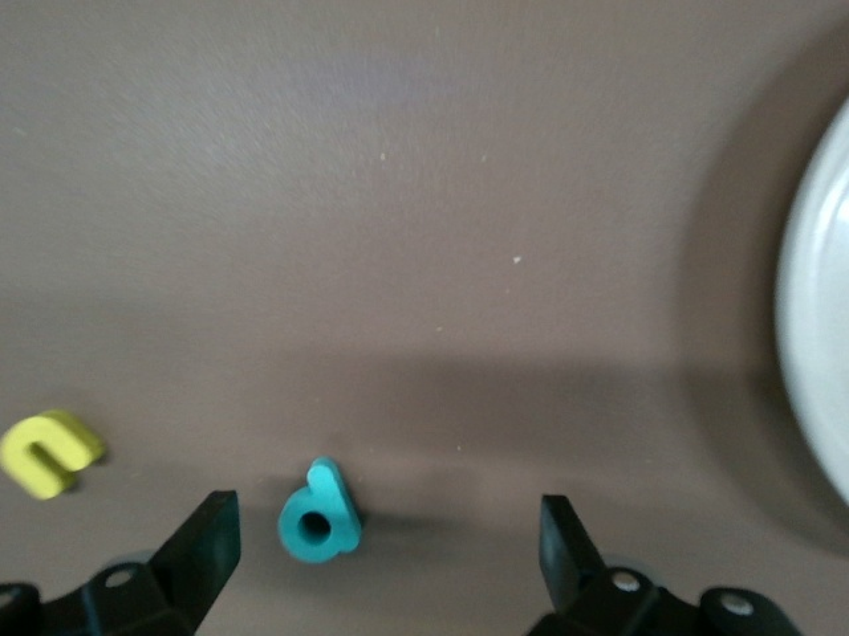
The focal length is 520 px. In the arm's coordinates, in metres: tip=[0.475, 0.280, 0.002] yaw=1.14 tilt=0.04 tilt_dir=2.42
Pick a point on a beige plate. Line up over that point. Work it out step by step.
Beige plate: pixel (817, 331)
Spot straight below the gripper: (395, 490)
Gap right in the picture ≈ 0.127 m
Gap up in the picture ≈ 0.056 m
Picture right, in the arm's axes = (cos(yaw), sin(yaw)) = (cos(1.14), sin(1.14)) = (0.418, 0.909)
Picture up, in the arm's axes = (-sin(yaw), cos(yaw)) = (-0.909, 0.418)
Move = gap right * picture right + gap up * picture up = 0.127 * (0.418, 0.909) + 0.056 * (-0.909, 0.418) = (0.002, 0.139) m
Target = tip + move = (0.475, 0.280) + (0.002, 0.139) = (0.477, 0.419) m
Length of the move = sqrt(0.002^2 + 0.139^2) = 0.139 m
Lined up to begin with (within 0.02 m)? 0.139 >= 0.02, so no
